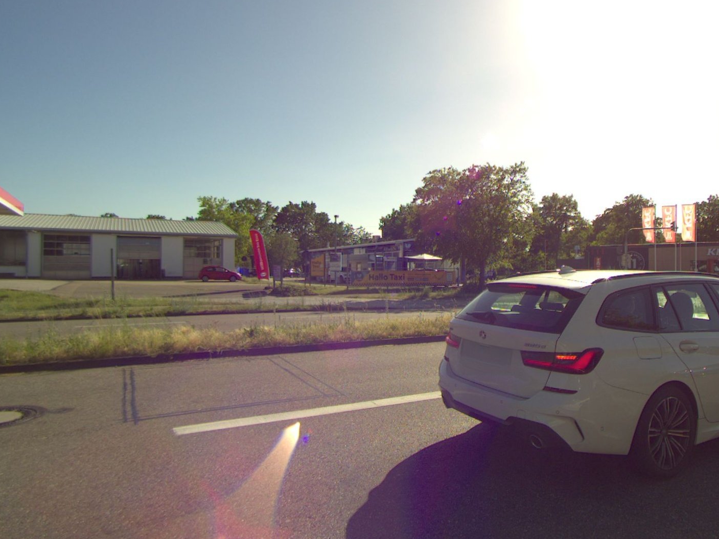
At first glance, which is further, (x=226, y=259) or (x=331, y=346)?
(x=226, y=259)

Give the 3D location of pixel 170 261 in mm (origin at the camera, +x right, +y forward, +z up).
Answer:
(-19279, 54413, 800)

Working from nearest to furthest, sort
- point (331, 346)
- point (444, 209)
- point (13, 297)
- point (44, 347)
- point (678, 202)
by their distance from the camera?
point (44, 347), point (331, 346), point (13, 297), point (444, 209), point (678, 202)

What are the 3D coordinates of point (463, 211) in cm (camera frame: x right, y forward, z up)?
(651, 3070, 346)

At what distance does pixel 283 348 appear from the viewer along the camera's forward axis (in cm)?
879

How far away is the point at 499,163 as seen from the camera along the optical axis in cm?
3266

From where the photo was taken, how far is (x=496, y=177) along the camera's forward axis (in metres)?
31.4

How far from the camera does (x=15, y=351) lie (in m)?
7.55

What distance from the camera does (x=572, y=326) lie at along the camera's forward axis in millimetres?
3288

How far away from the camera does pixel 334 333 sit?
30.8 ft

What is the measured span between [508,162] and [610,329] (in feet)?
99.8

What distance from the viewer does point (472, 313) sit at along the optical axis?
3803 millimetres

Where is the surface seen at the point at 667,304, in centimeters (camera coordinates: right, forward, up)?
(241, 371, -26)

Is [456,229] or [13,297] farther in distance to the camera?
[456,229]

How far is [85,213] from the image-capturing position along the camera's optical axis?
59.5 meters

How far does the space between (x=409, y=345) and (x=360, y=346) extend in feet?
2.91

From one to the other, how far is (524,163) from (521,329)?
31.3 m

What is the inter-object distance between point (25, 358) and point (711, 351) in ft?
26.8

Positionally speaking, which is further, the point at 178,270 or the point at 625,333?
the point at 178,270

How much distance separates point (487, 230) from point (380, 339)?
23.3m

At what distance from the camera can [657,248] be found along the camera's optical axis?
70.8 meters

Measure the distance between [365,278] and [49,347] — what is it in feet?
89.7

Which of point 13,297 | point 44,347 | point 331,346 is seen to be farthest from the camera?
point 13,297
